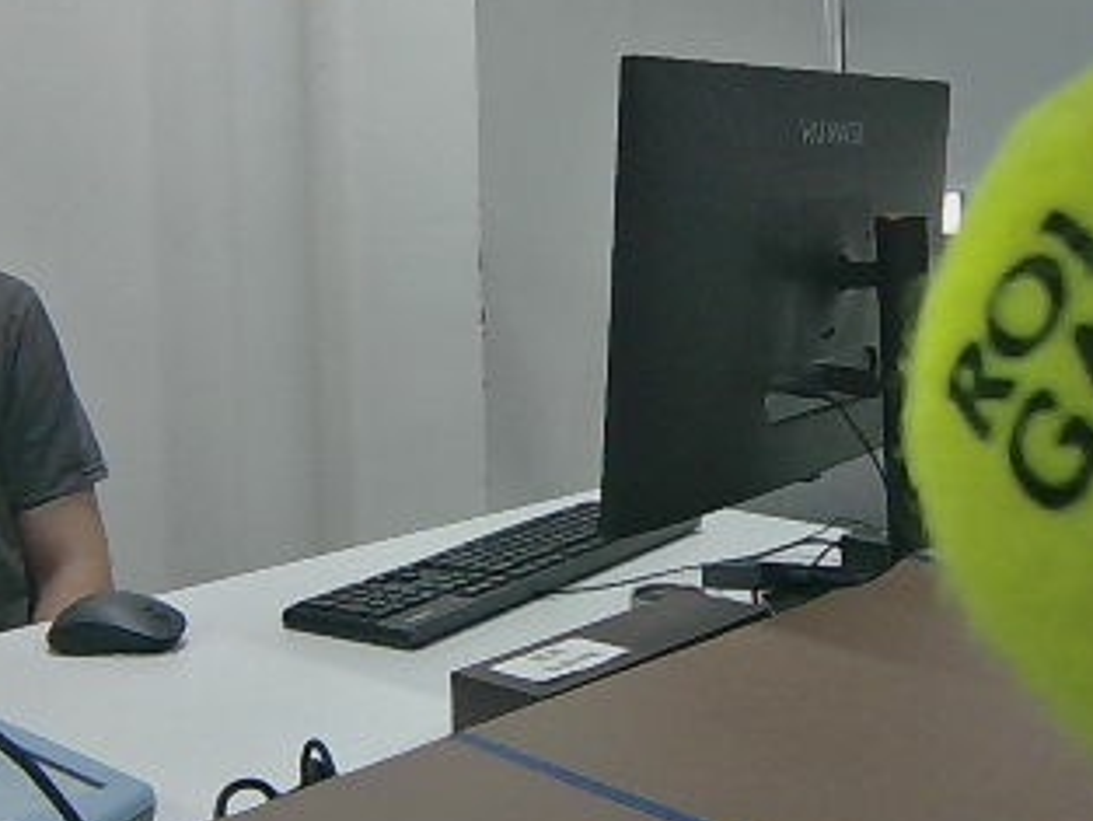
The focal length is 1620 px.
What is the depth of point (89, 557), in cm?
157.9
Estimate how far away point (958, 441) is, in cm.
11.8
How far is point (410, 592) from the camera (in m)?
1.363
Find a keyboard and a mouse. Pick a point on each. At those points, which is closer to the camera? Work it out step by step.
Keyboard: pixel (511, 564), depth ≈ 144.8 cm
Mouse: pixel (109, 623), depth ≈ 126.0 cm
Comparison: 126.0 < 144.8
Answer: mouse
